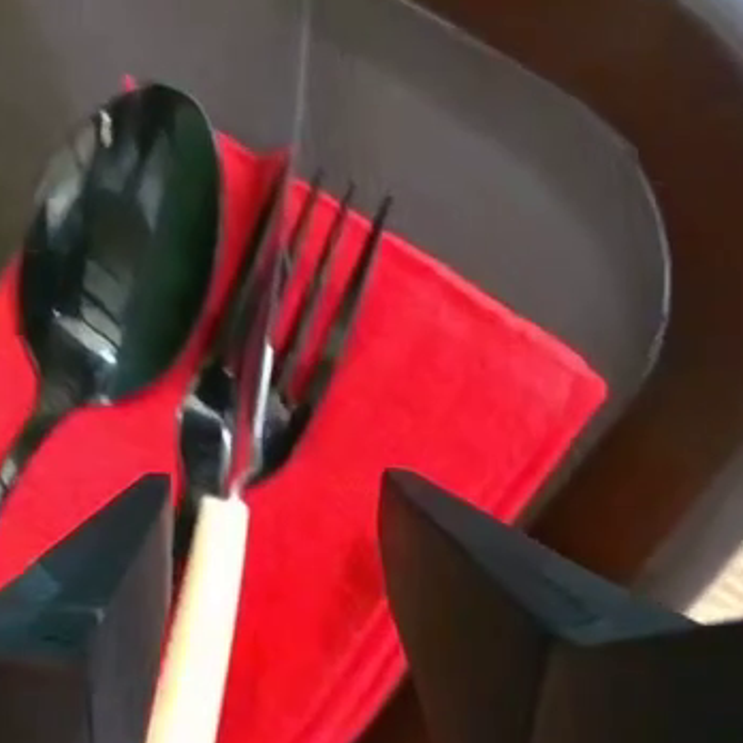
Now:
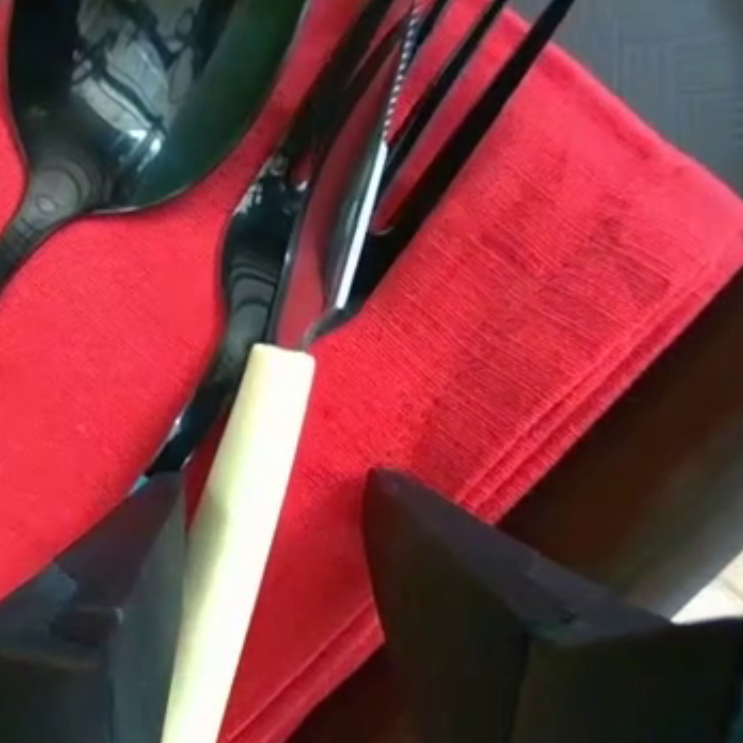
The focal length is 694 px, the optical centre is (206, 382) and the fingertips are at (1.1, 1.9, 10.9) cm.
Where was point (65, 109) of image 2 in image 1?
[54, 340]
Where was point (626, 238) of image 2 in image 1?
[494, 392]
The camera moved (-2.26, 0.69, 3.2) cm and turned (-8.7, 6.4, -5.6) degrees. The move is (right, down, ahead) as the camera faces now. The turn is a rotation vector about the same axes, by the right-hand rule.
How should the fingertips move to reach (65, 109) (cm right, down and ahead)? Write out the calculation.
In image 1: (54, 340)
Lens distortion: small
Without the rotation = (54, 340) rotated by (8.7, -6.4, 5.6) degrees = (-24, 210)
Disparity in y = 210 − 109 = 101 px
Pixels from centre = 210 − 382 = -172 px
Depth = (focal length × move down − pixels from centre × move ahead) / disparity = (694 × 0.69 − (-172) × 3.2) / 101 = (478.86 − (-550.4)) / 101 = 1029.26 / 101 = 10.2 cm
Right of the camera = (x − centre x) × depth / focal length = (65 − 206) × 10.2 / 694 = -2.1 cm
Down from the camera = (y − centre y) × depth / focal length = (109 − 382) × 10.2 / 694 = -4.0 cm
From the fingertips = (right, down, depth) − fingertips = (-2.1, -4.0, 10.2) − (1.1, 1.9, 10.9) = (-3.2, -5.9, -0.7) cm
Between the fingers? no
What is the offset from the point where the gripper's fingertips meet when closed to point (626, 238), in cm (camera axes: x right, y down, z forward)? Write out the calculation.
In image 1: (494, 392)
Lens distortion: small
Without the rotation = (494, 392) rotated by (8.7, -6.4, 5.6) degrees = (411, 311)
Disparity in x = 411 − 626 = -215 px
Pixels from centre = 411 − 206 = 205 px
Depth = (focal length × move right − pixels from centre × move ahead) / disparity = (694 × (-2.26) − 205 × 3.2) / (-215) = (-1568.44 − 656) / (-215) = -2224.44 / (-215) = 10.3 cm
Right of the camera = (x − centre x) × depth / focal length = (626 − 206) × 10.3 / 694 = 6.2 cm
Down from the camera = (y − centre y) × depth / focal length = (238 − 382) × 10.3 / 694 = -2.1 cm
From the fingertips = (right, down, depth) − fingertips = (6.2, -2.1, 10.3) − (1.1, 1.9, 10.9) = (5.1, -4.0, -0.6) cm
Between the fingers? no
